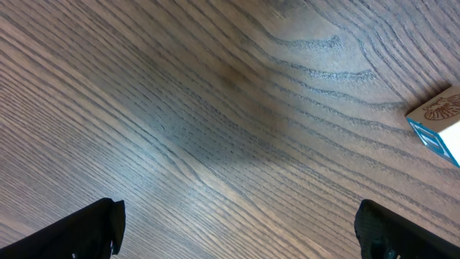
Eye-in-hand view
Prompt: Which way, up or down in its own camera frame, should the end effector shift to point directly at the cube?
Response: up

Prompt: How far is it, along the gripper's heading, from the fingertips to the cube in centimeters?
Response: 4.8

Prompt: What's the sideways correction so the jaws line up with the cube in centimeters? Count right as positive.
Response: 11.5

